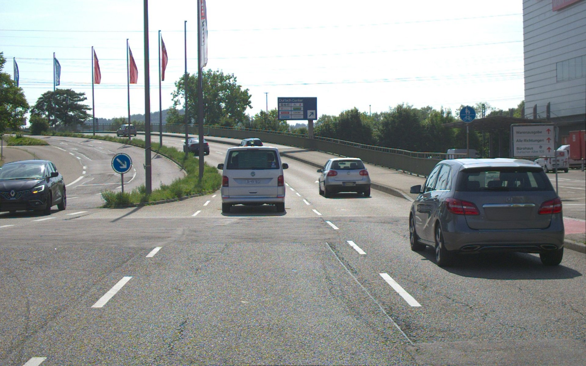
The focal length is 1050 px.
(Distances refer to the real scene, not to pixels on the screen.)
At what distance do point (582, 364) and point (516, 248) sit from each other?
6.21m

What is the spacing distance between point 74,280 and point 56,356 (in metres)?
5.14

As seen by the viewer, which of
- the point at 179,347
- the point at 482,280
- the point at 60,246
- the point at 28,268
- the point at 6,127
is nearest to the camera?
the point at 179,347

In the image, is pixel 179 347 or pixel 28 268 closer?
pixel 179 347

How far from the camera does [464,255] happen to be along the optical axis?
1422 centimetres

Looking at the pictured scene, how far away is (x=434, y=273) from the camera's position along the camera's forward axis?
13.8m

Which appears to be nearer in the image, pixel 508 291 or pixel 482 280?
pixel 508 291

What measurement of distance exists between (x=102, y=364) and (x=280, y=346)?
152cm

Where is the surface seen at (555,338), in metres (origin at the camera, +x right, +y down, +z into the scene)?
(2.21, 1.32, 8.73)

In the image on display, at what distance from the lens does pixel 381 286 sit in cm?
1249

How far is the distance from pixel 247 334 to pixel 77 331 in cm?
149

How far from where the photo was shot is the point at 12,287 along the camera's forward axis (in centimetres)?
1233

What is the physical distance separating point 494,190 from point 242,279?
11.7ft

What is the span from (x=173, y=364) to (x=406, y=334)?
2.38 meters

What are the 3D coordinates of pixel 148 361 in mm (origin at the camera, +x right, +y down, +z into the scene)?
(-1063, 1351, 7788)

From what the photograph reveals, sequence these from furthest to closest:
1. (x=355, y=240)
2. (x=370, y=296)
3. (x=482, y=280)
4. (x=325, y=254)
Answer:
(x=355, y=240) > (x=325, y=254) > (x=482, y=280) > (x=370, y=296)

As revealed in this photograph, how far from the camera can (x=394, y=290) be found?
40.0ft

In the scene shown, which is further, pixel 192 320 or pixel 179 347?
pixel 192 320

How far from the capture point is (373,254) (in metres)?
16.4

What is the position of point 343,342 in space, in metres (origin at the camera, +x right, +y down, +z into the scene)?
(0.45, 1.37, 8.87)

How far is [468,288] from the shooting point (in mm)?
12179

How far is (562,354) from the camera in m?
7.96

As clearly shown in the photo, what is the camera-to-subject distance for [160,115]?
37.4 metres
